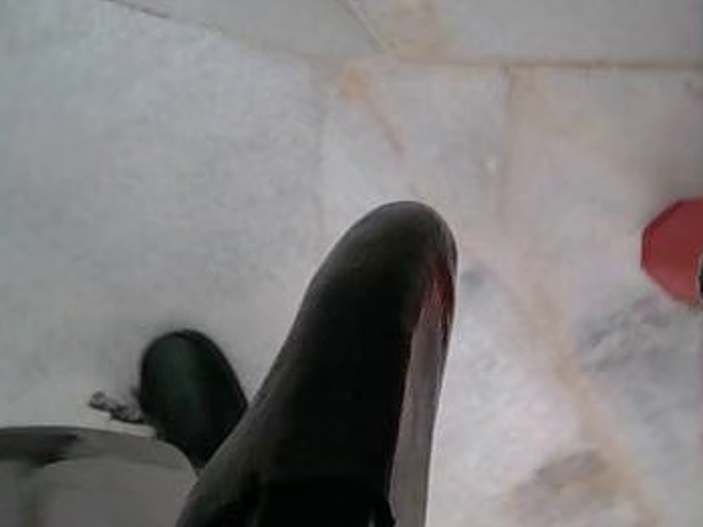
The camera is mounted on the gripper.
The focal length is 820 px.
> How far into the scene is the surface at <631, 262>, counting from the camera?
approximately 65.4 cm
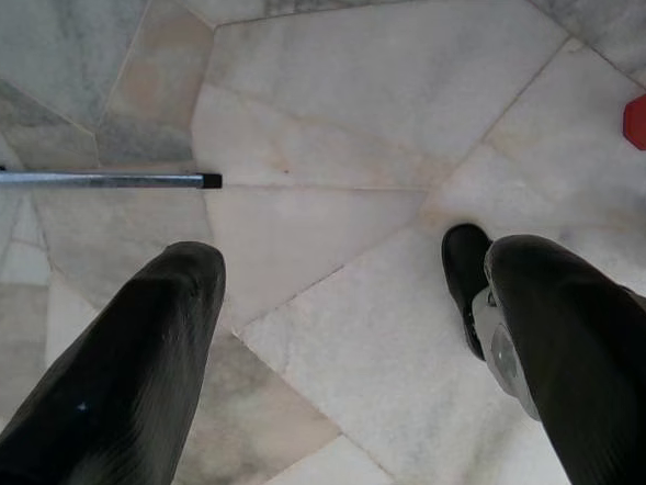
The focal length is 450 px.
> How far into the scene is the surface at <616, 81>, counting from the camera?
approximately 56.0 cm
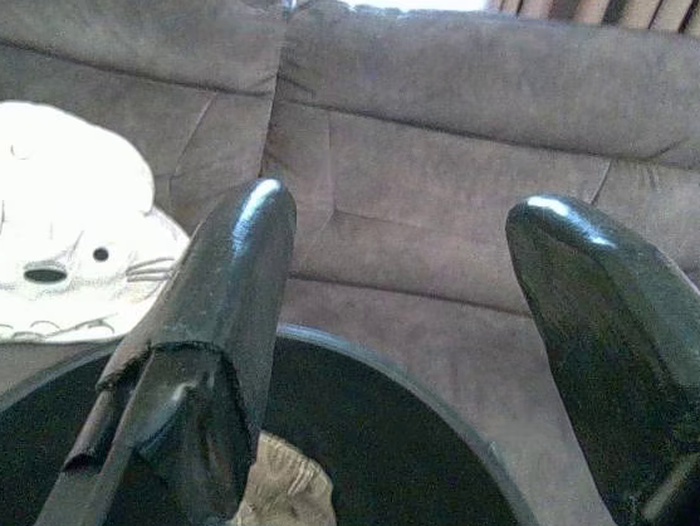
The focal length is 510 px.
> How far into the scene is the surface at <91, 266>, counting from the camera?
approximately 64.7 cm
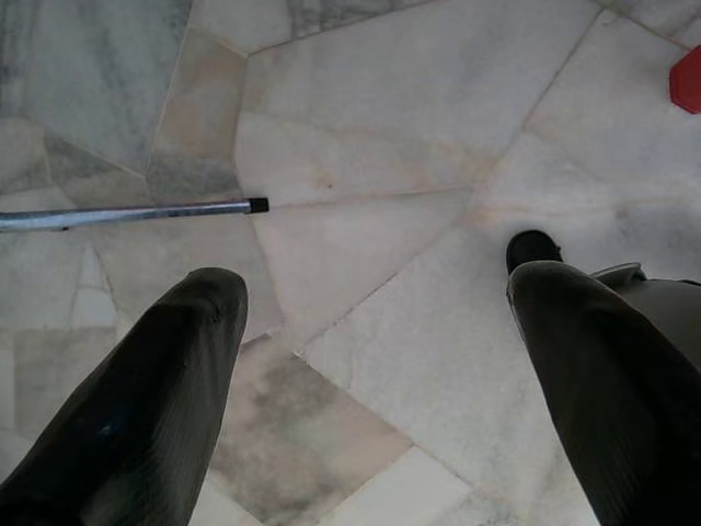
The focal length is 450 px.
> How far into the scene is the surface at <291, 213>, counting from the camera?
approximately 69.0 cm
